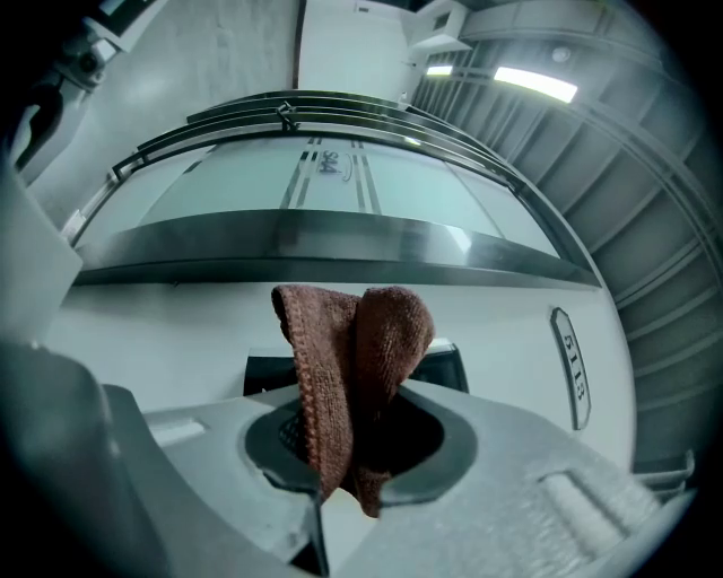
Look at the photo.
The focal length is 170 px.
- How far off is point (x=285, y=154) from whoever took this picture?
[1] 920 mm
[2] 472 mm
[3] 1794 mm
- 2
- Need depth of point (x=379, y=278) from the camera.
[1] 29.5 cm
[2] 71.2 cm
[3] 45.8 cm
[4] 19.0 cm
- 4
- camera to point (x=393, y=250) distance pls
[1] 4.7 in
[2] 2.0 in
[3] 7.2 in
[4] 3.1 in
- 3
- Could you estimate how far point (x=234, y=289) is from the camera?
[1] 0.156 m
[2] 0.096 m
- 1
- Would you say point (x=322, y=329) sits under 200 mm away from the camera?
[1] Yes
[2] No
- 1
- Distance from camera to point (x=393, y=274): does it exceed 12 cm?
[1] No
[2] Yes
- 2
